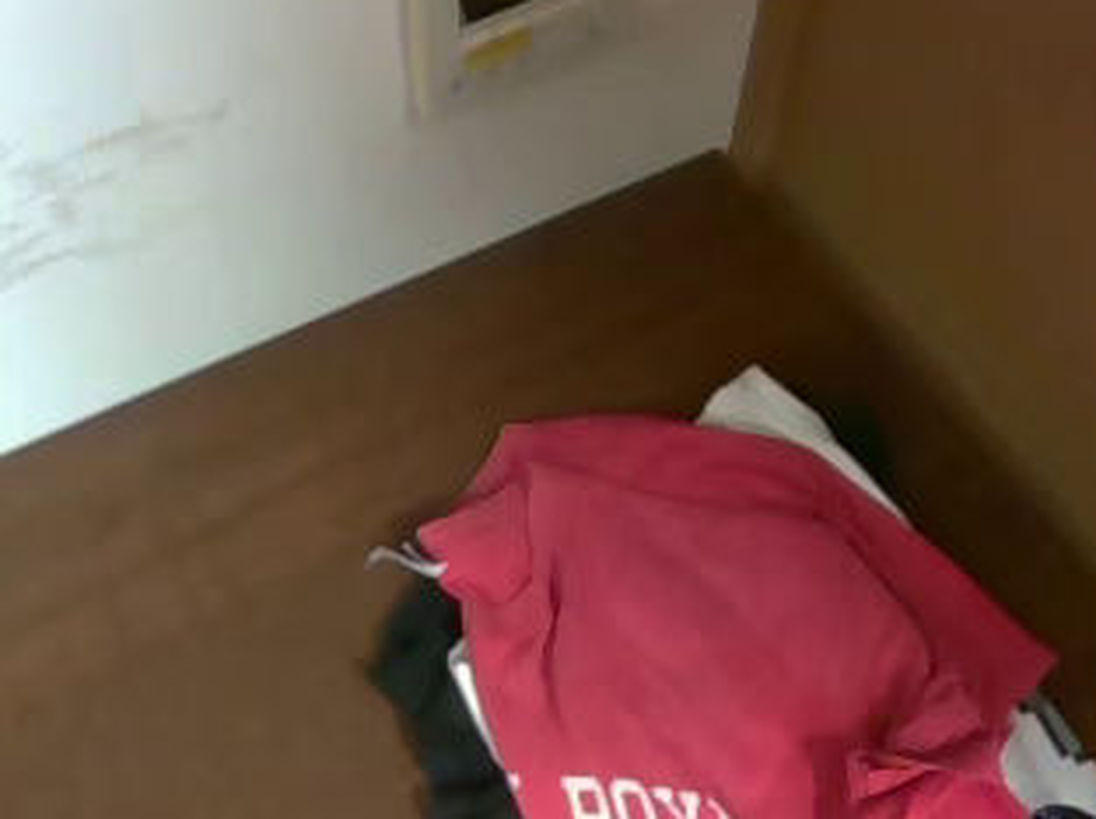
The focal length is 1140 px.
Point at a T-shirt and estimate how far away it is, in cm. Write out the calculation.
Location: (751, 673)
Endpoints: (498, 747), (999, 747)
Span in pixels = 999 − 498 = 501 px
Physical span ≈ 23.9 cm
Depth = focal length × physical span ÷ span in pixels = 1140 × 23.9 ÷ 501 = 54.4 cm
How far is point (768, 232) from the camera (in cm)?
75.2
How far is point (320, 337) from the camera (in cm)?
71.2
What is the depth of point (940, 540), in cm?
63.9
